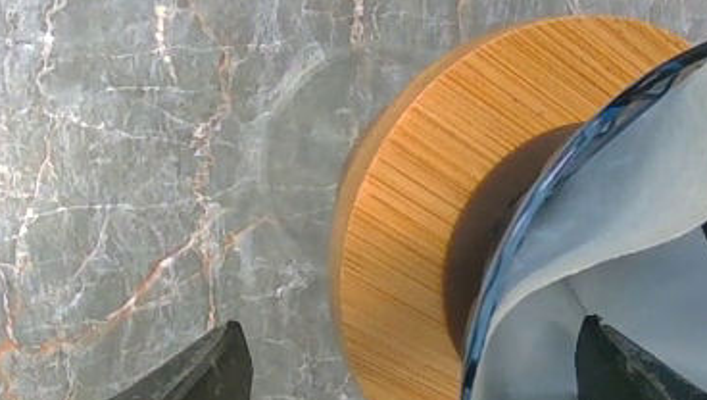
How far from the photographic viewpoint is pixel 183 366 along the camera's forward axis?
0.397ft

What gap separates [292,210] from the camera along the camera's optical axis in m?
0.30

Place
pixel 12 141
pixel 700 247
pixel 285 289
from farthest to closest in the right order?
pixel 285 289 > pixel 12 141 > pixel 700 247

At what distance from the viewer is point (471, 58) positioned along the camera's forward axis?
0.513 feet

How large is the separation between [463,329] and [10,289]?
17.5cm

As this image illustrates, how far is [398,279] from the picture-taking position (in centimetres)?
16.0

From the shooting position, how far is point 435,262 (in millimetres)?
161

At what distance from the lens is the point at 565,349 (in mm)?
154

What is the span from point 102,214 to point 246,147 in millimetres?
52

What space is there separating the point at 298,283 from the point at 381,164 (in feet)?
0.50

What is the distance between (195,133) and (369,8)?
0.07m

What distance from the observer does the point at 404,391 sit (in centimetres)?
16.1

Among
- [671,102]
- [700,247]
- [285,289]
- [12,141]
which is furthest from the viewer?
[285,289]

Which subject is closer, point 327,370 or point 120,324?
point 120,324

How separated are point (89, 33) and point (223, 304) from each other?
10.0 centimetres

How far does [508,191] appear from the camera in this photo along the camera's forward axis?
0.535 ft

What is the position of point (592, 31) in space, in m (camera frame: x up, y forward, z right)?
(0.033, 0.161, 0.047)

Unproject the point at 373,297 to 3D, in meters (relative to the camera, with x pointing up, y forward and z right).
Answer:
(-0.019, 0.159, 0.004)

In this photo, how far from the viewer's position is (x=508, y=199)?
0.535ft

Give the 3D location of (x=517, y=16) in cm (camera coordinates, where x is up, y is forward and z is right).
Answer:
(6.7, 30.6, 6.1)

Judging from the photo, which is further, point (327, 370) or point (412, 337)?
point (327, 370)

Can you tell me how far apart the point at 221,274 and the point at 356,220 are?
147 mm

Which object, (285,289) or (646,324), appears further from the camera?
(285,289)
